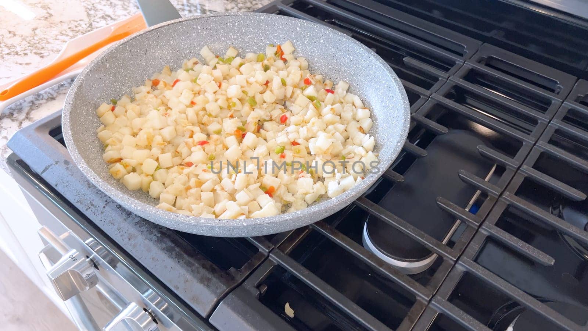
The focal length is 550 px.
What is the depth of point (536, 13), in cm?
55.4
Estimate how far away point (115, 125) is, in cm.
47.8
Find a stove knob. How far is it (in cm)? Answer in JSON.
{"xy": [72, 274], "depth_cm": 45.7}
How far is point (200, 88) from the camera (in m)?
0.519
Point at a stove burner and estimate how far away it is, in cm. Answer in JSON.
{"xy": [425, 199], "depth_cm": 44.8}
